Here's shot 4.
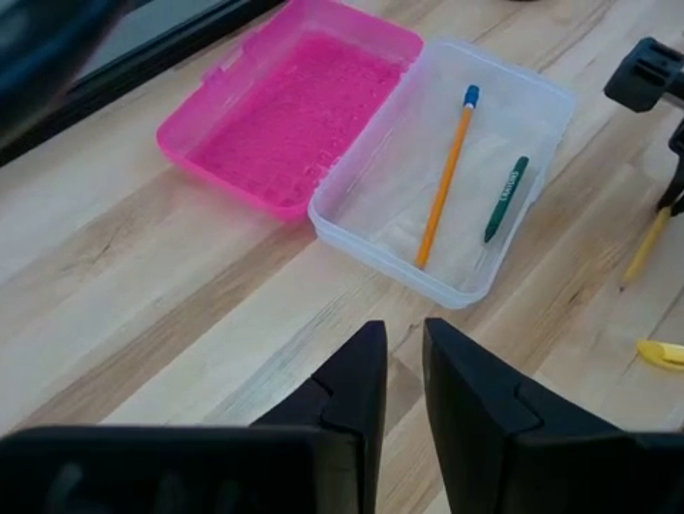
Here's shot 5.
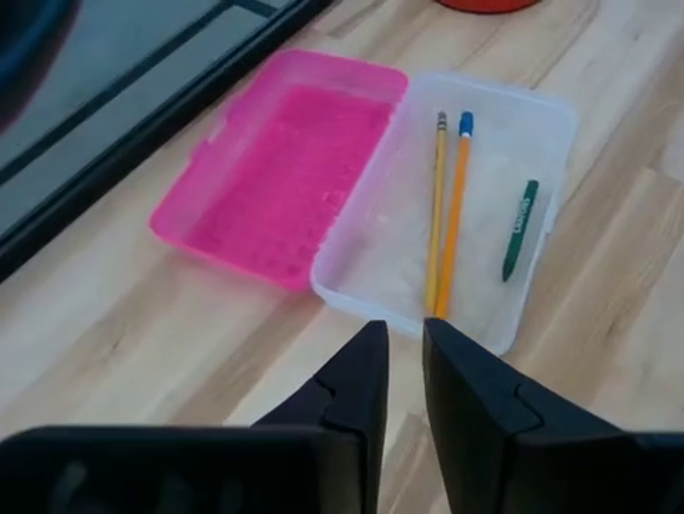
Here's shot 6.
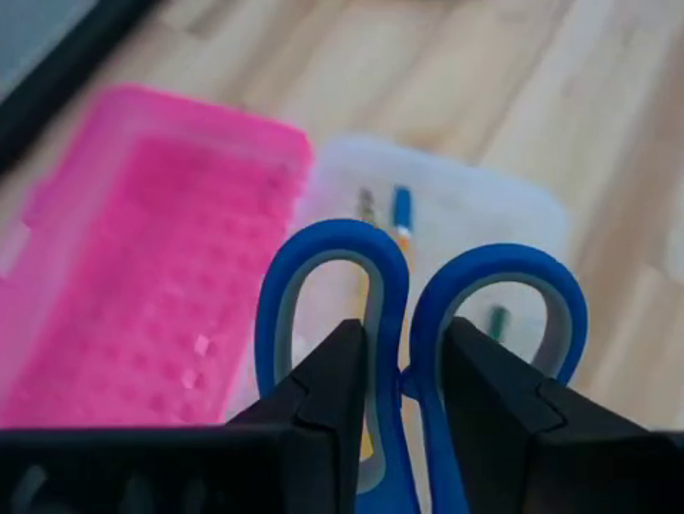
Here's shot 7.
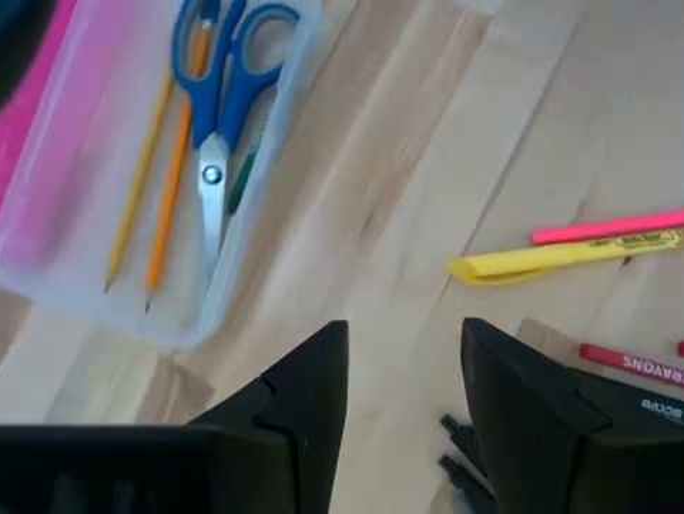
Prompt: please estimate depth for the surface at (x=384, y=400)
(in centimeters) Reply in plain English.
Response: Close to 24.4 centimetres.

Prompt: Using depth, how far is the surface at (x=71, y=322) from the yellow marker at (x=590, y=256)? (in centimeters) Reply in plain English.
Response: Looks like 29.8 centimetres.

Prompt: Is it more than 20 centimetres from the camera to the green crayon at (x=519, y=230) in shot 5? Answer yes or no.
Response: yes

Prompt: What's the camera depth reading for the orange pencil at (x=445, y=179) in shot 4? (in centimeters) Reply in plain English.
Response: It's 36.2 centimetres away.

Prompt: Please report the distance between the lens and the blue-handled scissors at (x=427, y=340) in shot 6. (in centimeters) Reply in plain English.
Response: About 9.9 centimetres from the camera.

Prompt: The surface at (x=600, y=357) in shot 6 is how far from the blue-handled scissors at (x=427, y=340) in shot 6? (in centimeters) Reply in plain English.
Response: 18.4 centimetres

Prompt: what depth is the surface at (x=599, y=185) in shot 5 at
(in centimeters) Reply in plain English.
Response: Roughly 34.4 centimetres from the viewpoint.

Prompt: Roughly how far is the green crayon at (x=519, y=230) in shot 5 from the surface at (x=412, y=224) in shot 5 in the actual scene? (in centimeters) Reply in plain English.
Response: roughly 7.7 centimetres

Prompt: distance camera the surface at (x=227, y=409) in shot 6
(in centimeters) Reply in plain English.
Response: About 22.9 centimetres.

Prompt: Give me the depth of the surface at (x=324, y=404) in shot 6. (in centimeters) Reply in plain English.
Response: Close to 6.6 centimetres.

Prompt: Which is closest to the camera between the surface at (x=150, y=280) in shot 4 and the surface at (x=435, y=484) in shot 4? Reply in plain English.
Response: The surface at (x=435, y=484) in shot 4 is closer.

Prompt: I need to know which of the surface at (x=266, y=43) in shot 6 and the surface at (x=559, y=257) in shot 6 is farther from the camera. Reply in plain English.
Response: The surface at (x=266, y=43) in shot 6.

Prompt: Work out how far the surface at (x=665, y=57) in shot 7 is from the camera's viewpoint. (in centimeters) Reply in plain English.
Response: I'd estimate 23.9 centimetres.

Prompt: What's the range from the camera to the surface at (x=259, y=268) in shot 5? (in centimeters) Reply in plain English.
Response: 34.7 centimetres, roughly.

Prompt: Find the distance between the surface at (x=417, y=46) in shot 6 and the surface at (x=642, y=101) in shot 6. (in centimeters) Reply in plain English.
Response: Approximately 14.9 centimetres.

